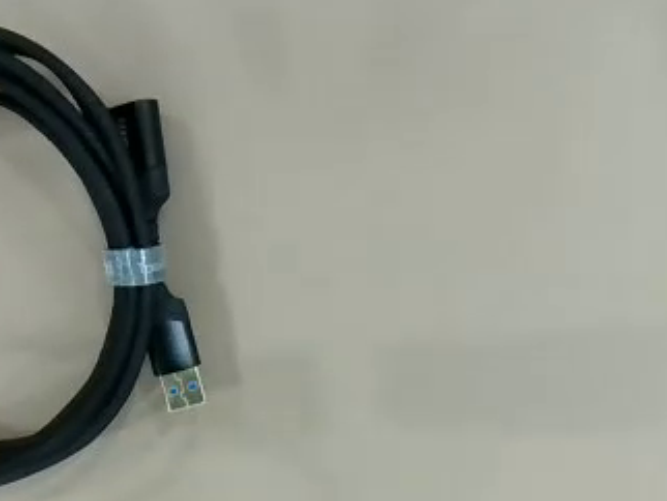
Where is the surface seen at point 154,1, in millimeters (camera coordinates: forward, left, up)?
(227, 56, 81)

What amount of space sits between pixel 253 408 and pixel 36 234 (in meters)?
0.091

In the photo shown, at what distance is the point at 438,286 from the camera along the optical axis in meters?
0.240

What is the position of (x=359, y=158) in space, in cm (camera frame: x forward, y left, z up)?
(23.5, -0.8, 2.9)

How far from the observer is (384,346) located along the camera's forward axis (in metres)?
0.240

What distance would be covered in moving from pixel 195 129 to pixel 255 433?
10.0 centimetres

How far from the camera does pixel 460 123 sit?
0.237 m

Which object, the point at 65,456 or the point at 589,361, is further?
the point at 589,361

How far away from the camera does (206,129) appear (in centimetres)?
23.1

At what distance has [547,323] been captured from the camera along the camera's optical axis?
0.799 feet

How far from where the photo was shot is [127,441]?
0.776 feet

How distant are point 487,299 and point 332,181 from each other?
0.206ft

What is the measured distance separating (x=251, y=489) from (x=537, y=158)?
14.5cm

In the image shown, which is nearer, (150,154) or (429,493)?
(150,154)

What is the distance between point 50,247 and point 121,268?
35 millimetres

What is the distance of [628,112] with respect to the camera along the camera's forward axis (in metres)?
0.240

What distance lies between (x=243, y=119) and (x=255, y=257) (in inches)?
1.72

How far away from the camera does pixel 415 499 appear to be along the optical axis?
0.245 m

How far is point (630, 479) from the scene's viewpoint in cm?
25.0

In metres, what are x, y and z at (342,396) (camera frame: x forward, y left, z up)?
(0.240, -0.003, -0.047)
